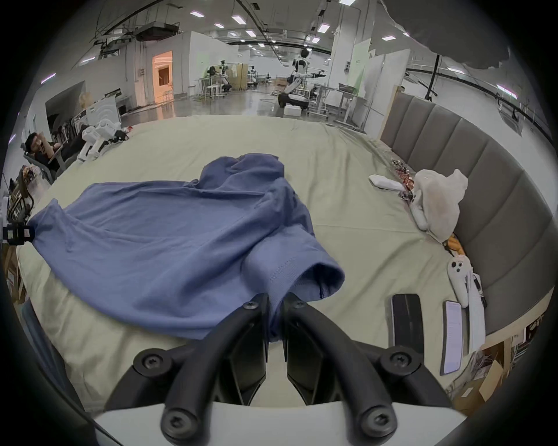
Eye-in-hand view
### At what distance from the camera does the point at (422, 199) appear?
A. 344 millimetres
B. 515 millimetres
A

### Can you tell how far the point at (307, 102) is from the camera?
A. 5005 millimetres
B. 1088 millimetres
C. 1810 millimetres
D. 3010 millimetres
D

### depth from camera for the point at (354, 281)
A. 231 millimetres
B. 487 millimetres
C. 1025 millimetres
D. 110 millimetres
A

